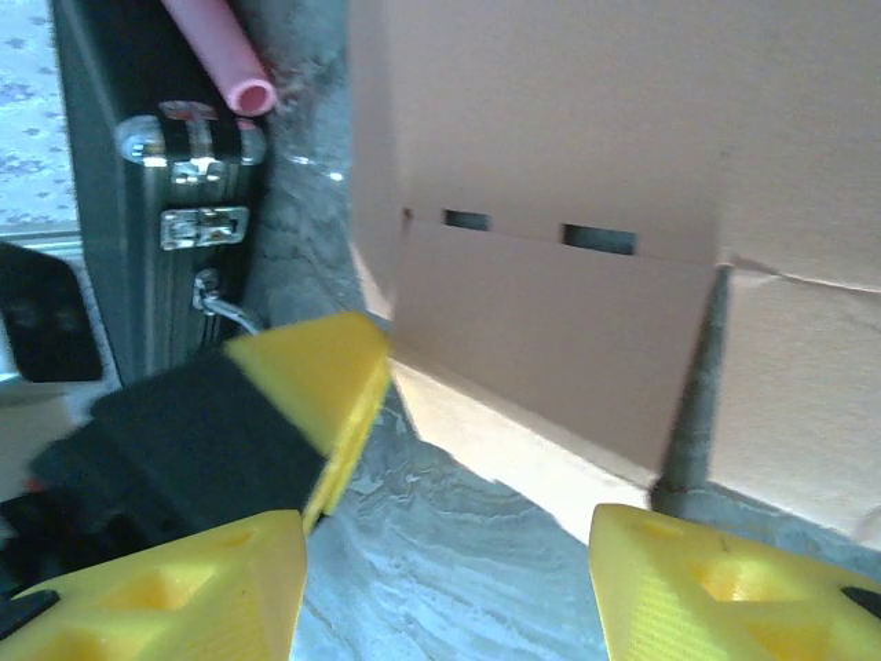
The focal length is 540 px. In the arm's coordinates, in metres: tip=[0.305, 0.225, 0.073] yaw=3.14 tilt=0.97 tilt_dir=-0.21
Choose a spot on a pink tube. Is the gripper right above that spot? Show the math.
Pink tube: at (209, 26)
Spot straight below the gripper: (634, 447)
Error right in the picture ≈ -0.219 m
Error up in the picture ≈ 0.132 m
Picture right, in the arm's axes = (cos(yaw), sin(yaw)) = (cos(3.14), sin(3.14)) = (-1.000, 0.002)
Picture up, in the arm's axes = (-sin(yaw), cos(yaw)) = (-0.002, -1.000)
Move = error right × picture right + error up × picture up = -0.219 × (-1.000, 0.002) + 0.132 × (-0.002, -1.000) = (0.219, -0.132) m
New position = tip + move = (0.305, 0.225) + (0.219, -0.132) = (0.524, 0.093) m
Length of the move = √(0.219² + (-0.132)²) = 0.256 m
Lined up (within 0.02 m)? 0.256 ≥ 0.02, so no
